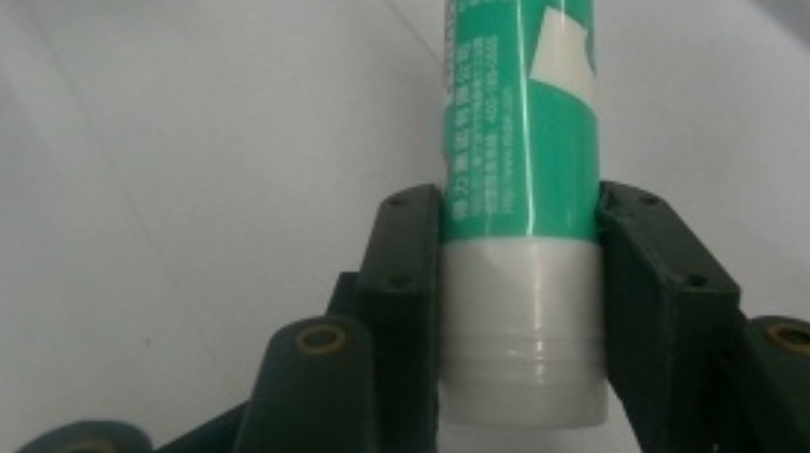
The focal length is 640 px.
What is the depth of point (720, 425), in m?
0.07
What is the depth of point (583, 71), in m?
0.08
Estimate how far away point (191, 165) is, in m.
0.18
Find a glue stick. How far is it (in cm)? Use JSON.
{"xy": [519, 252], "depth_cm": 7.6}
